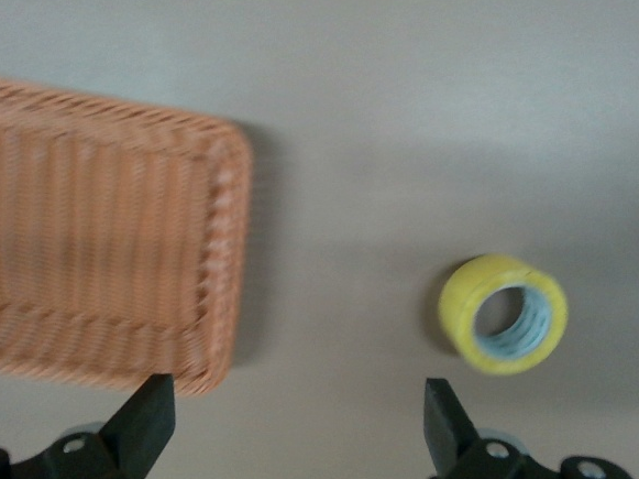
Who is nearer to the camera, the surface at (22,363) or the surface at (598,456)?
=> the surface at (22,363)
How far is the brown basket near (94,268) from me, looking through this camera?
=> 41.0cm
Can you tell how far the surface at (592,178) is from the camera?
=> 41.9cm
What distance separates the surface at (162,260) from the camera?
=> 41.1cm
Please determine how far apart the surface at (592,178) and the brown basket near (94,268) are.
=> 49.7cm
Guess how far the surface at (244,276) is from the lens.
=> 42.3cm
